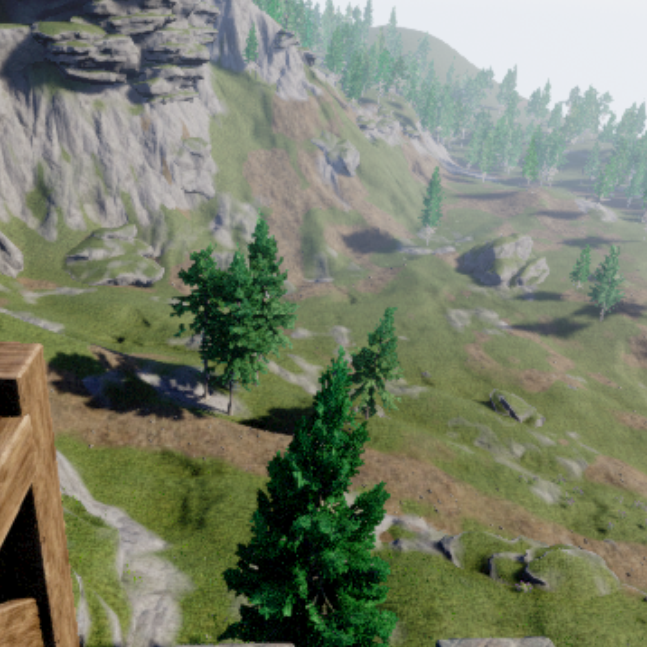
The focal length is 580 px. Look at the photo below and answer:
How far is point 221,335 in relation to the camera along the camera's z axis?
137ft

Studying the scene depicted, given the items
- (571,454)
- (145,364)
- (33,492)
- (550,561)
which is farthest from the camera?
(571,454)

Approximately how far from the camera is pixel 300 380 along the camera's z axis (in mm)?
56027

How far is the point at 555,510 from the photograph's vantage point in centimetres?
4258

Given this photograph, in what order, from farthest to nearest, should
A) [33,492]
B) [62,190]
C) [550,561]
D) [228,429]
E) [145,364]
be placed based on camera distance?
[62,190] → [145,364] → [228,429] → [550,561] → [33,492]

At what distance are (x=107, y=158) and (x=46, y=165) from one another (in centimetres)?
789

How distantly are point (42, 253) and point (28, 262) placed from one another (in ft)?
6.78

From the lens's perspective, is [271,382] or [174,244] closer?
[271,382]

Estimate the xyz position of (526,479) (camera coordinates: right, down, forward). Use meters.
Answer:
(14.51, 10.83, 44.51)

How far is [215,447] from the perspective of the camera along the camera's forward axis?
4015 centimetres

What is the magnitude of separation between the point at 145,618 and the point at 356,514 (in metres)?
12.2

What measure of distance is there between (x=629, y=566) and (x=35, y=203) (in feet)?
230

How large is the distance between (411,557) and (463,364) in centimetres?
3647

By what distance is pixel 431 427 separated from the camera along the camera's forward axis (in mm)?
52424

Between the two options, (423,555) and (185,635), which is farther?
(423,555)

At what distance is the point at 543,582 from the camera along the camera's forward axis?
99.4ft

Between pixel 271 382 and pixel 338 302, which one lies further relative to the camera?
pixel 338 302

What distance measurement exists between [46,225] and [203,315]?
4033 centimetres

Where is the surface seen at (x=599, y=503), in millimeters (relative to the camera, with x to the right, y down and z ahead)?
(19454, 12327, 44407)

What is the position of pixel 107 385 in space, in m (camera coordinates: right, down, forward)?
(-15.71, 4.26, 42.42)

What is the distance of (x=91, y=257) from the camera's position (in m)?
69.4

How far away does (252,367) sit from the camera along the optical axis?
43.5 meters

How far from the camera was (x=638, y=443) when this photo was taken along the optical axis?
56.6 metres
